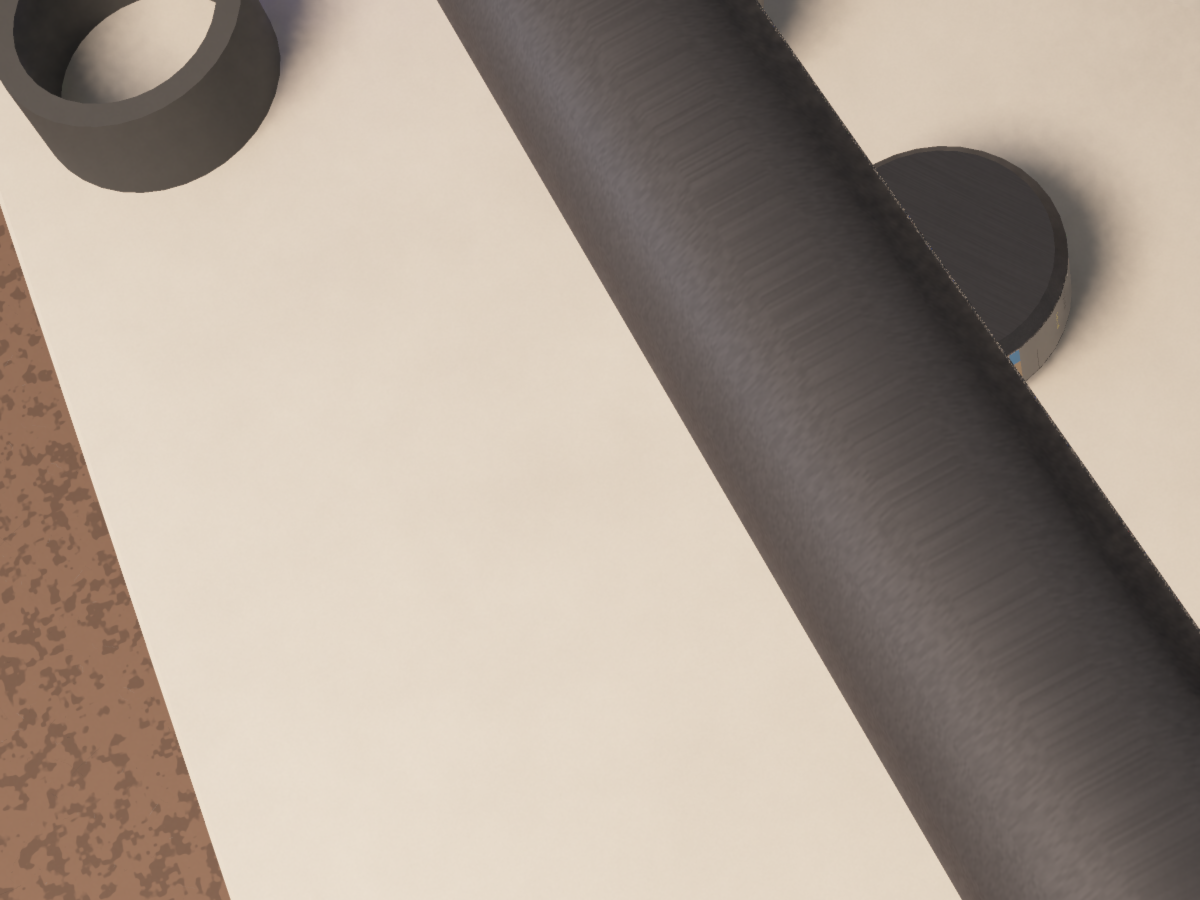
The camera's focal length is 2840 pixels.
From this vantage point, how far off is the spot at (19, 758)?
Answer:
1760 millimeters
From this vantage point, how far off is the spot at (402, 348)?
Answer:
993 millimeters
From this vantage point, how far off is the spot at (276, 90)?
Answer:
1047 millimeters
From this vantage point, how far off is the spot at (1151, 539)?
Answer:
912 millimeters
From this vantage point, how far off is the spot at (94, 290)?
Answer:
1027 millimeters
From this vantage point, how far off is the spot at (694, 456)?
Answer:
954 millimeters
